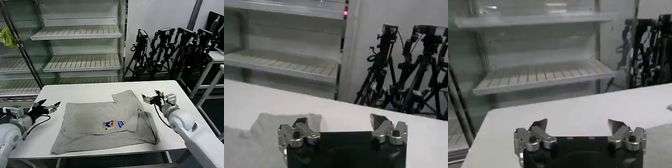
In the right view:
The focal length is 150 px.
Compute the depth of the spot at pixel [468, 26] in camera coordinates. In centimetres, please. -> 78.3 centimetres
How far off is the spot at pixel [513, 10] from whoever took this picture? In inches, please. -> 44.1 inches
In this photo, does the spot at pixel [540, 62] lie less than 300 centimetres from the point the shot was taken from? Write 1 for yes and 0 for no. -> 1
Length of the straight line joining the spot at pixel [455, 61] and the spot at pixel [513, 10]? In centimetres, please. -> 57.5 centimetres
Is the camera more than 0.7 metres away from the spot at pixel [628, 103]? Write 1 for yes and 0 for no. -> 0
